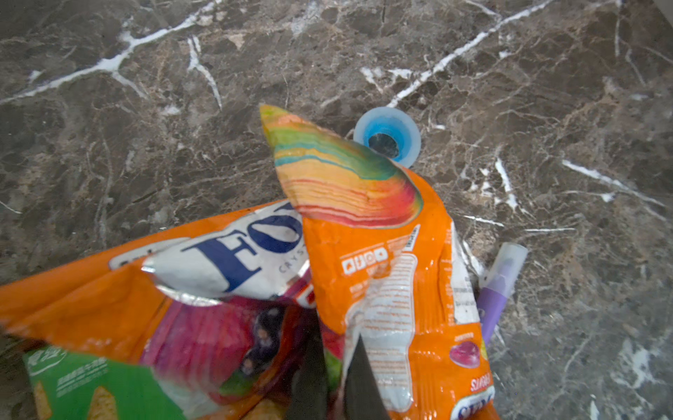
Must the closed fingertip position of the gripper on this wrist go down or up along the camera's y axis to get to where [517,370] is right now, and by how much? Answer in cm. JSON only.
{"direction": "down", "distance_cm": 5.0}

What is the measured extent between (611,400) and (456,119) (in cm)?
21.1

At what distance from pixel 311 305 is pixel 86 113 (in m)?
0.236

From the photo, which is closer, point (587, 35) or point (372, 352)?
point (372, 352)

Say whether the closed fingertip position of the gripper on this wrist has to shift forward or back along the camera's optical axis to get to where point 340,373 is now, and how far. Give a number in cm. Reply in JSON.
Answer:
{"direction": "back", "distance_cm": 2.8}

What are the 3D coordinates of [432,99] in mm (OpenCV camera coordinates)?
(83, -87, 198)

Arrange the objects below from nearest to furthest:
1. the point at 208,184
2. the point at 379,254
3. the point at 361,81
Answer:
1. the point at 379,254
2. the point at 208,184
3. the point at 361,81

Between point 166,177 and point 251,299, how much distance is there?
14.6 cm

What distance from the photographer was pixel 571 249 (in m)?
0.176

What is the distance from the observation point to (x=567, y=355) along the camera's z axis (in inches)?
6.34

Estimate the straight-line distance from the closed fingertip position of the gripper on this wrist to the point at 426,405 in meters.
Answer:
0.045

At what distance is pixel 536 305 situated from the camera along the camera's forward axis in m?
0.167

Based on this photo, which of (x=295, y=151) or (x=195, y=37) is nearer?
(x=295, y=151)

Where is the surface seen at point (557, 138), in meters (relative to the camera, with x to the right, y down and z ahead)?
(0.186, -0.056, 0.195)

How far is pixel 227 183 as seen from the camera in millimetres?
176

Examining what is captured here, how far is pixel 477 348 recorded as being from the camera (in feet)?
0.363

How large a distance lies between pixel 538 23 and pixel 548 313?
240mm

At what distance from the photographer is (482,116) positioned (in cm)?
19.6

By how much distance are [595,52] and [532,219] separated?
0.169 meters

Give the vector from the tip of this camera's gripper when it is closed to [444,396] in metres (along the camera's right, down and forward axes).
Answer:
(0.048, 0.023, 0.005)

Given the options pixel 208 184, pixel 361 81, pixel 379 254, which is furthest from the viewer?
pixel 361 81

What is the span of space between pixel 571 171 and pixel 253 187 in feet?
0.828

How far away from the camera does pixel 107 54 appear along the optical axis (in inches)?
7.66

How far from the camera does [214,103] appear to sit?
0.189 metres

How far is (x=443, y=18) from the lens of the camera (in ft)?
0.706

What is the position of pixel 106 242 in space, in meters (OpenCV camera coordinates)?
(-0.159, 0.021, 0.164)
